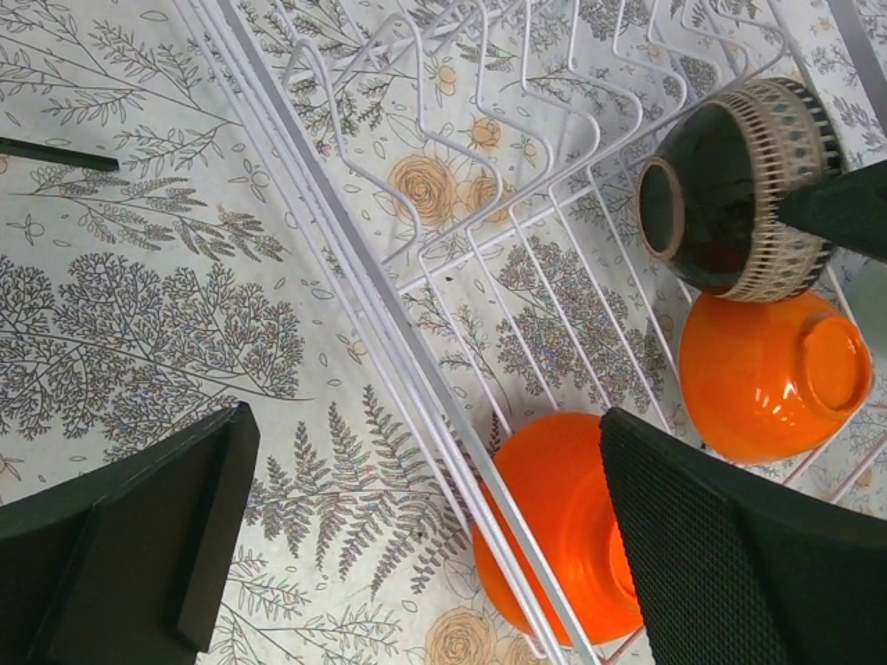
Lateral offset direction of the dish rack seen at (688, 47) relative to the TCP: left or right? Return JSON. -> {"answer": "right"}
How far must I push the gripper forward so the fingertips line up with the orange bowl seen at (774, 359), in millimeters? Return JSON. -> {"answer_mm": 114}
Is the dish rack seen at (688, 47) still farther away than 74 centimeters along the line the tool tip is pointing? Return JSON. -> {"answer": false}
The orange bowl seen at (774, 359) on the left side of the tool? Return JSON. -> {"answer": false}
